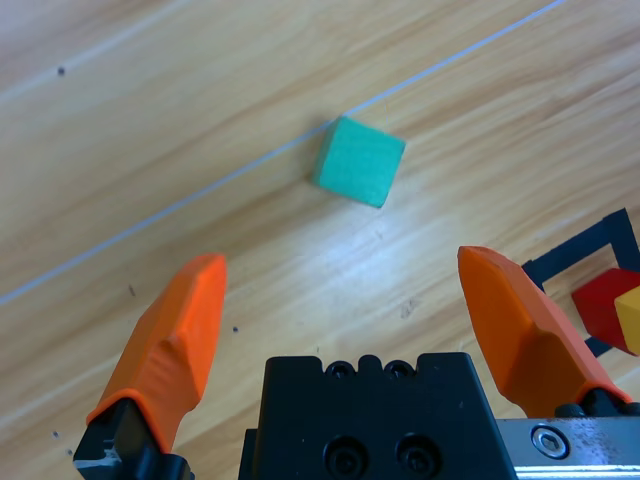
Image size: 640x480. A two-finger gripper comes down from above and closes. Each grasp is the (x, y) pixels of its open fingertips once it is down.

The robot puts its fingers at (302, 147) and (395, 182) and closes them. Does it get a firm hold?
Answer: Yes

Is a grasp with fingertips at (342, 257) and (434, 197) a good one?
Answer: No

